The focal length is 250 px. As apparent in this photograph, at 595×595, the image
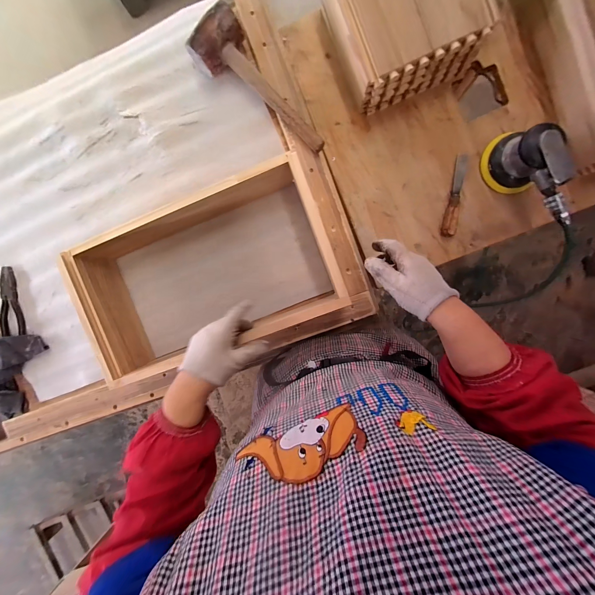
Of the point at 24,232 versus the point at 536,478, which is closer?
the point at 536,478

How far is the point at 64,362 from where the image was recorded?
0.55 m

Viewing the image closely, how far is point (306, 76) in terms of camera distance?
0.51m

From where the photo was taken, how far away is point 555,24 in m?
0.44

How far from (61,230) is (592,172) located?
3.525 ft

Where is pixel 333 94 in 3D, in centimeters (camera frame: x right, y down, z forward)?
(7.2, -41.1, 50.7)

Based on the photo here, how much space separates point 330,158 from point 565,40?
438 millimetres

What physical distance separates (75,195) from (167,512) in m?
0.61

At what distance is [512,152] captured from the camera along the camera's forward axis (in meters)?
0.47

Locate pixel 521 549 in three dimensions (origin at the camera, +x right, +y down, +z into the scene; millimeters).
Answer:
(124, 140, 139)

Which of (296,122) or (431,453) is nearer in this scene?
(431,453)

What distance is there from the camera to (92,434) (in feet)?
4.71

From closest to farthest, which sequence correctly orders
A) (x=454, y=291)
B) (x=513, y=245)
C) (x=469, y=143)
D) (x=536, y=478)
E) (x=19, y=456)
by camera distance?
1. (x=536, y=478)
2. (x=454, y=291)
3. (x=469, y=143)
4. (x=513, y=245)
5. (x=19, y=456)

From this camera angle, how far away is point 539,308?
4.226ft

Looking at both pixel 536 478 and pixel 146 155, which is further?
pixel 146 155

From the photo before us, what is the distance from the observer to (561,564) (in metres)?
0.13

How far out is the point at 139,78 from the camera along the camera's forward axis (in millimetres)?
506

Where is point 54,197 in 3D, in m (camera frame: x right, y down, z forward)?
(-0.518, -0.213, 0.533)

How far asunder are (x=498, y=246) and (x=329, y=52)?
1.19 metres

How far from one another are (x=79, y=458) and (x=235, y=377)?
1.06 metres

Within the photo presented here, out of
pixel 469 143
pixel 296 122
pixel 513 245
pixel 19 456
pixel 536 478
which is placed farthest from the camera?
pixel 19 456

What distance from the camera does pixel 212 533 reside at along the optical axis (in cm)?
19.7

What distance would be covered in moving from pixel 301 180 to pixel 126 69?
472 mm
